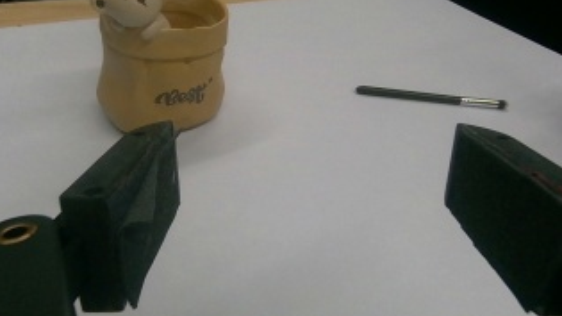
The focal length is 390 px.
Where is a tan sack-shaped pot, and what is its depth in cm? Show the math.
Position in the image: (161, 59)
Edges: (103, 48), (225, 44)
Apparent size = sqrt((225 - 103)^2 + (48 - 44)^2) = 122 px
Actual size: about 7.3 cm
Depth = focal length * actual size / apparent size = 390 * 7.3 / 122 = 23.3 cm
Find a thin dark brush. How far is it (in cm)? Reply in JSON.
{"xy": [430, 97], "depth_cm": 35.9}
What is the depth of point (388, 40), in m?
0.46
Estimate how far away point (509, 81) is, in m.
0.43
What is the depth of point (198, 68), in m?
0.24
